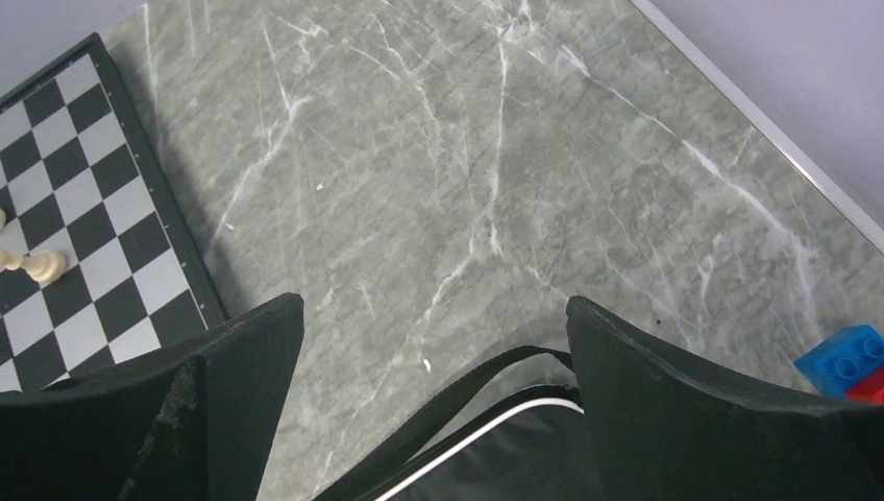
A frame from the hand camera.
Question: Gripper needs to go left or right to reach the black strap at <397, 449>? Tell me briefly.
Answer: With respect to the fingers, the black strap at <397, 449> is located on the left.

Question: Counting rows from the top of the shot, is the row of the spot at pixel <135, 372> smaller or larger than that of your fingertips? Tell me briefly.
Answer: The row number is larger for the spot at pixel <135, 372>.

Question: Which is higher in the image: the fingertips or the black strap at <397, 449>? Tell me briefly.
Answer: In the image, the fingertips appear higher than the black strap at <397, 449>.

